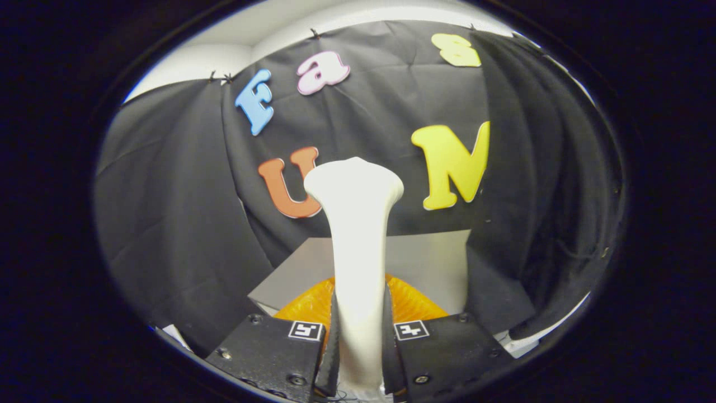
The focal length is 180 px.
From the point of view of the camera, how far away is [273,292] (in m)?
0.29

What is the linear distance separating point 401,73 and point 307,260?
2.369 ft

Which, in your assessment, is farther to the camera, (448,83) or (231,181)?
(231,181)

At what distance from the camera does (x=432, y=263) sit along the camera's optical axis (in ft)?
1.08

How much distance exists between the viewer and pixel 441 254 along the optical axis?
0.36m

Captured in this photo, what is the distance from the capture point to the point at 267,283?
327mm

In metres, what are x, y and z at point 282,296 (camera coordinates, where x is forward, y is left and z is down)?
(0.281, 0.158, 0.209)

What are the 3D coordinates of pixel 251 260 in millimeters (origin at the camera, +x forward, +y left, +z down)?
(666, 508, 295)

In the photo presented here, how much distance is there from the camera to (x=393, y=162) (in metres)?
0.56

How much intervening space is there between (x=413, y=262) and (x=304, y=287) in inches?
9.14

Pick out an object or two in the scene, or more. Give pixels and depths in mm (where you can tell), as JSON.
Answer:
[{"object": "garment steamer", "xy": [358, 246], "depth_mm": 116}, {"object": "orange garment", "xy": [411, 305]}, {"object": "pale grey panel", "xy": [430, 263], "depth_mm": 332}]

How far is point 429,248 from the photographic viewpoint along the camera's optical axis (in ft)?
1.28

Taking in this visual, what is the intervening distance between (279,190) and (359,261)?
637 millimetres

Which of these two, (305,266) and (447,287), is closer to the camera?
(447,287)

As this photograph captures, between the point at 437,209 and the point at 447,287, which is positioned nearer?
the point at 447,287

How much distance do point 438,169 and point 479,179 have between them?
0.496 ft

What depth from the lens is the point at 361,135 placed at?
21.38 inches

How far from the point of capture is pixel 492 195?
0.19 meters
